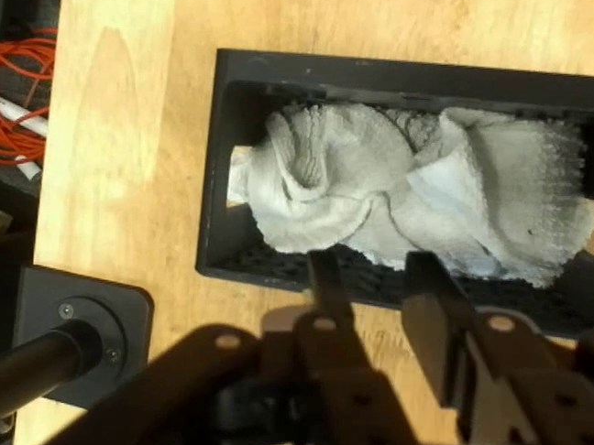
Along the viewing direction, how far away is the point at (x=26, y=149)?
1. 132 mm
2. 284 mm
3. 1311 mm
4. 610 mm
3. 1311 mm
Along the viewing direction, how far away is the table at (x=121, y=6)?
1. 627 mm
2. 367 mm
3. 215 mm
2. 367 mm
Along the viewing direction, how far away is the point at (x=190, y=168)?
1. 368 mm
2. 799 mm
1. 368 mm
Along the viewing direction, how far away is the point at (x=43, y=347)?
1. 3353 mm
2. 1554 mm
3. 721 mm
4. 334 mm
4. 334 mm
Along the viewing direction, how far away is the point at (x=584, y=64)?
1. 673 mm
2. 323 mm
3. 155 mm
2. 323 mm
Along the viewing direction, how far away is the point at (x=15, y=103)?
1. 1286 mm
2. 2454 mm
1. 1286 mm
